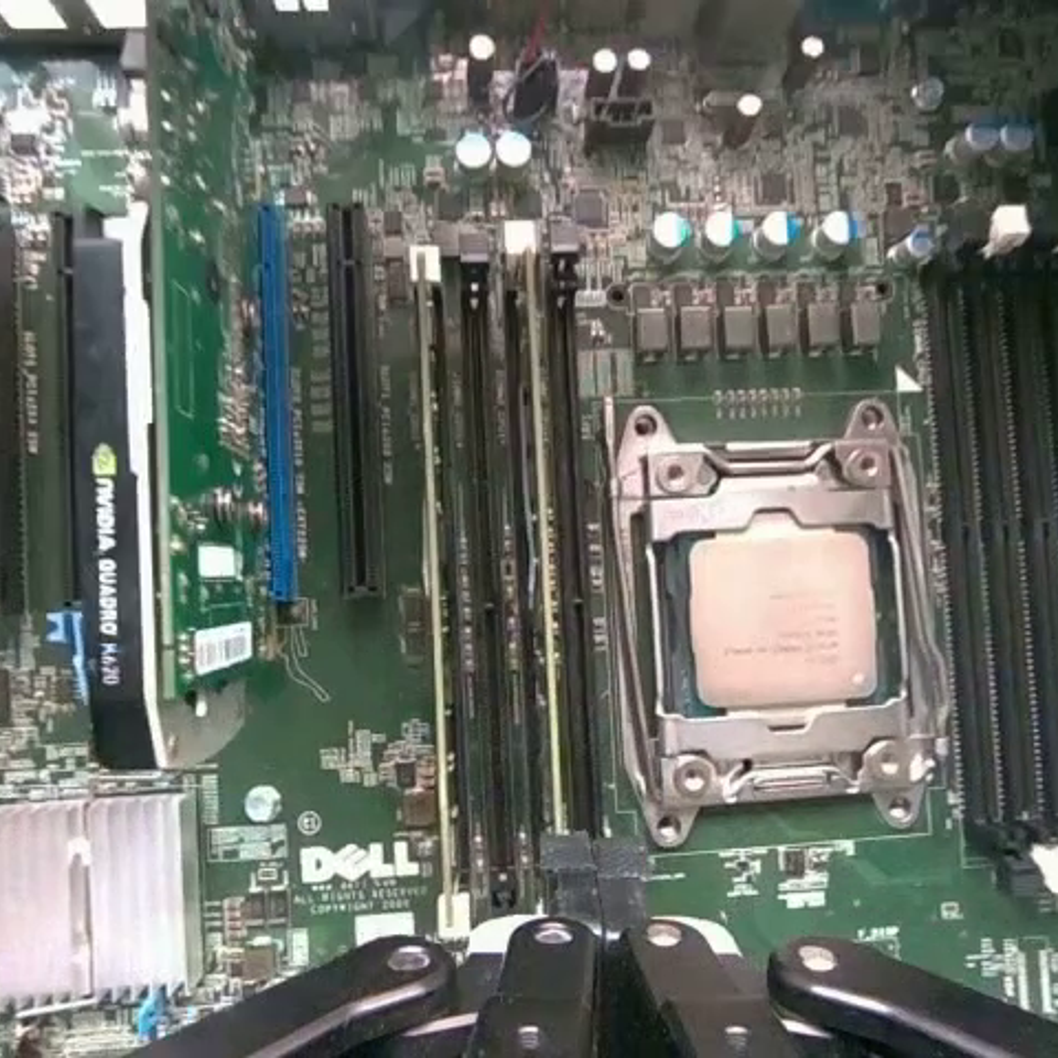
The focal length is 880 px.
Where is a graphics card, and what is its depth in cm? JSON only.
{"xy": [111, 508], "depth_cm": 13.2}
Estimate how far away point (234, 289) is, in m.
0.171
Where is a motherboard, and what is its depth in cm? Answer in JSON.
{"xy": [344, 838], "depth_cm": 20.0}
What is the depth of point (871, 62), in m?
0.219
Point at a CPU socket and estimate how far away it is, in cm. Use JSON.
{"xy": [783, 620], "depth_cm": 20.2}
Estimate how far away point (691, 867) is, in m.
0.204
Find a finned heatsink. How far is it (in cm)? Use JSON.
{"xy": [80, 884], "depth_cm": 18.6}
